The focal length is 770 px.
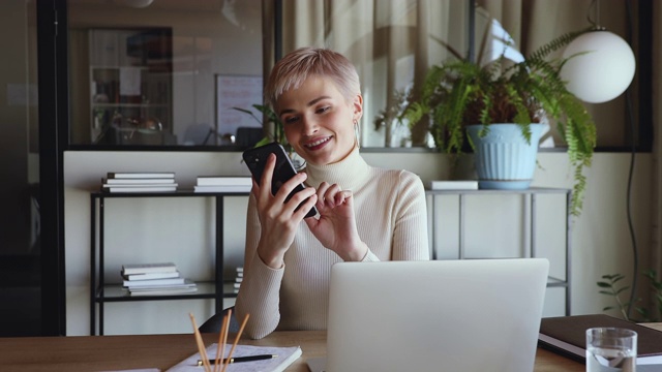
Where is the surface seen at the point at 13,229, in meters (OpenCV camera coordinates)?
(-1.48, 0.21, 3.59)

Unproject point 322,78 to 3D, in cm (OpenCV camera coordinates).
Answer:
(-2, -28, 198)

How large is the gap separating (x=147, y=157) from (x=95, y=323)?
31.7 inches

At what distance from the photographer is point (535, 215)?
390cm

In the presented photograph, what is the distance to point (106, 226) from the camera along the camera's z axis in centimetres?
361

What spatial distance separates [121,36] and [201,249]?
1.09m

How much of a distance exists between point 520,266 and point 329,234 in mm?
666

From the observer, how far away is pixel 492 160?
3.58m

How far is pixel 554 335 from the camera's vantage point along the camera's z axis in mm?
1633

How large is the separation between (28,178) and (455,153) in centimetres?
206

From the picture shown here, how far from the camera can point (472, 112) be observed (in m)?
3.66

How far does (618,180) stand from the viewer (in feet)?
13.4

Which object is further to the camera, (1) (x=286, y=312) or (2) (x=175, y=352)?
(1) (x=286, y=312)

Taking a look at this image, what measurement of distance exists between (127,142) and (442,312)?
2.75 m

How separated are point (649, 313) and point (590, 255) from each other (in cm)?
41

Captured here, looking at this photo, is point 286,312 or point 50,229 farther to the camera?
point 50,229

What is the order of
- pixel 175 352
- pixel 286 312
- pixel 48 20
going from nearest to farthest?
1. pixel 175 352
2. pixel 286 312
3. pixel 48 20

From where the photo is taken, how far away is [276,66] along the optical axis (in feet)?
6.49

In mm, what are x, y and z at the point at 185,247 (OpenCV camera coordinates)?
(-697, 295, 3682)

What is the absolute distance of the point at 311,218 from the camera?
6.01ft

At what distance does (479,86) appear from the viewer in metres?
3.63

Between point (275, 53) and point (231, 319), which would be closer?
point (231, 319)

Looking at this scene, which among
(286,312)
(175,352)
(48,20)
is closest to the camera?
(175,352)
